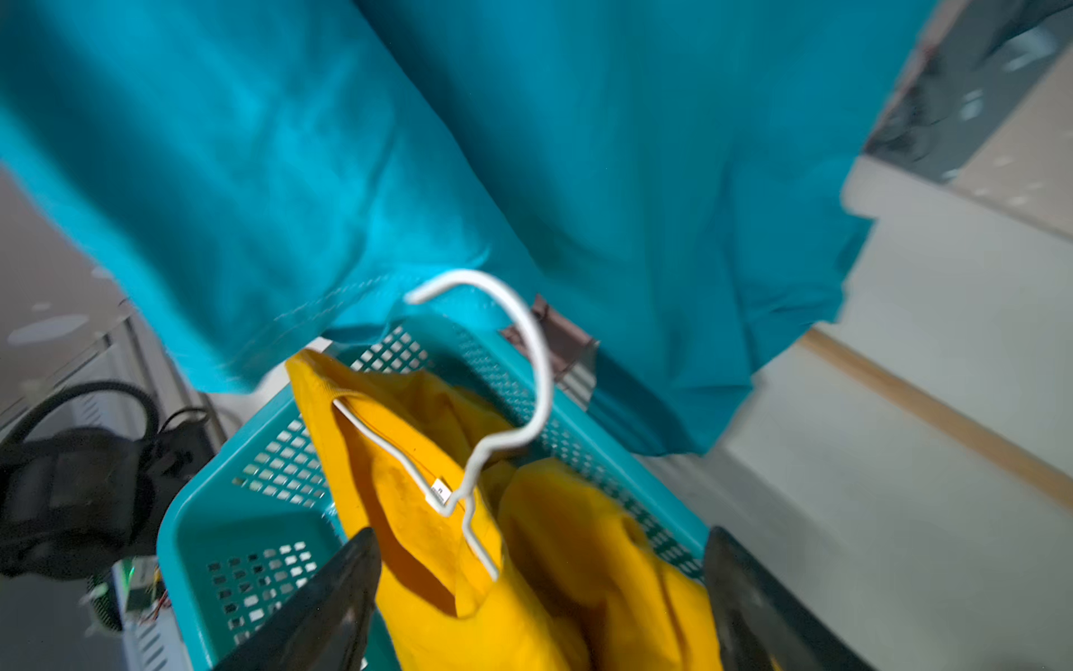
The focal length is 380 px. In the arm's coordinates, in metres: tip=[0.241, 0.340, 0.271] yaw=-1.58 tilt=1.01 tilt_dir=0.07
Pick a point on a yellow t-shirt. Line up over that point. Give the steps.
Yellow t-shirt: pixel (587, 604)
Spot straight below the gripper: (572, 561)
Error right in the image ≈ 0.007 m
Error up in the image ≈ -0.019 m
Image right, in the arm's axes = (cos(yaw), sin(yaw)) = (cos(-1.58), sin(-1.58)) = (-0.009, -1.000)
Image up, in the arm's axes = (-sin(yaw), cos(yaw)) = (1.000, -0.009)
Move = error right × image right + error up × image up = 0.007 × (-0.009, -1.000) + (-0.019) × (1.000, -0.009) = (-0.019, -0.007) m
Target = tip + move = (0.241, 0.340) + (-0.019, -0.007) = (0.222, 0.333) m
Distance to move = √((-0.019)² + (-0.007)²) = 0.02025 m
Lined up before moving (within 0.02 m)? 0.02025 ≥ 0.02, so no
